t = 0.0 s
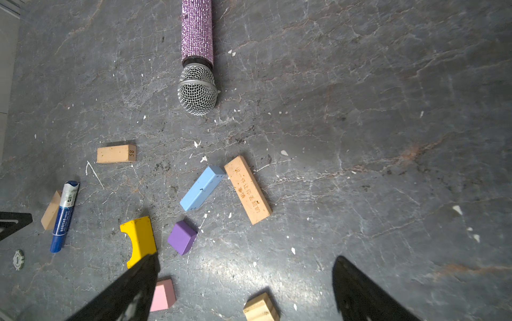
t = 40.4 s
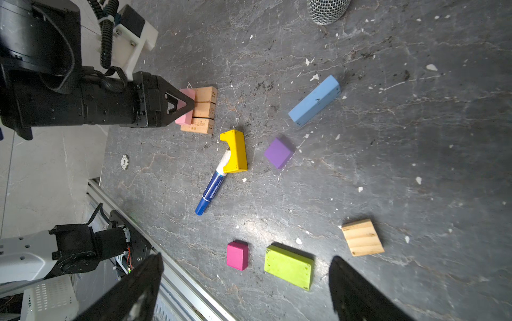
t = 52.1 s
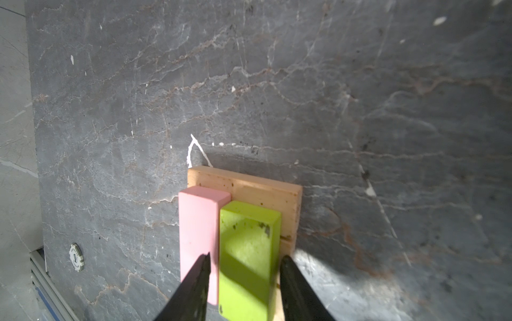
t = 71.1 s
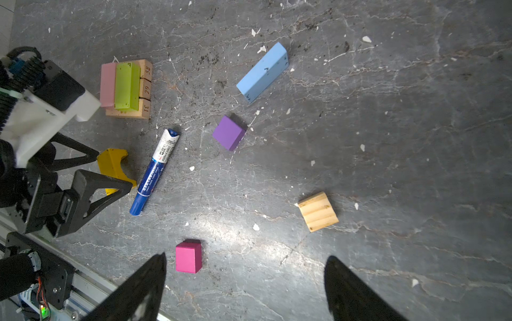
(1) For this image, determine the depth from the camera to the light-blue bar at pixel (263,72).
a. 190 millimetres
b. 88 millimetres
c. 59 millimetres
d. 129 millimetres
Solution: a
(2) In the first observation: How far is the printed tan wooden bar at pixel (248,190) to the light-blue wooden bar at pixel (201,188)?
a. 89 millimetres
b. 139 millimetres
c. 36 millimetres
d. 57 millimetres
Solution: d
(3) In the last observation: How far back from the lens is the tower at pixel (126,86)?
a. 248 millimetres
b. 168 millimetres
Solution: a
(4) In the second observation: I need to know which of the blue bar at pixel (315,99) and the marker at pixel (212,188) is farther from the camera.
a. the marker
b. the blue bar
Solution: a
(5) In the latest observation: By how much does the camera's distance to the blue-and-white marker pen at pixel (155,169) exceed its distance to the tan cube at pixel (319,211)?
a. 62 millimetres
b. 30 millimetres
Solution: a
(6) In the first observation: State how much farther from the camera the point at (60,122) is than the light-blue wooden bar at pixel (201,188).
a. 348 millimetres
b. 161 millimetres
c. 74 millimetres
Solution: b
